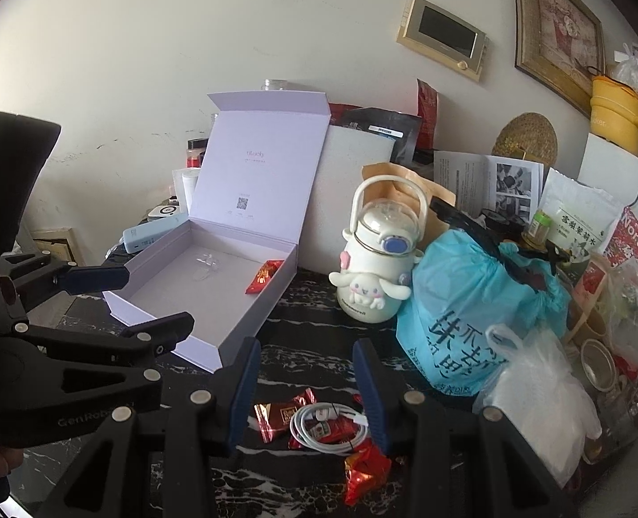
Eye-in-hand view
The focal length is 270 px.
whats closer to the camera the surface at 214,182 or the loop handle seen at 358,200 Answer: loop handle seen at 358,200
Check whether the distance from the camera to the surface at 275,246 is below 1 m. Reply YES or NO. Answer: YES.
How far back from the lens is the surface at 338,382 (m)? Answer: 0.30
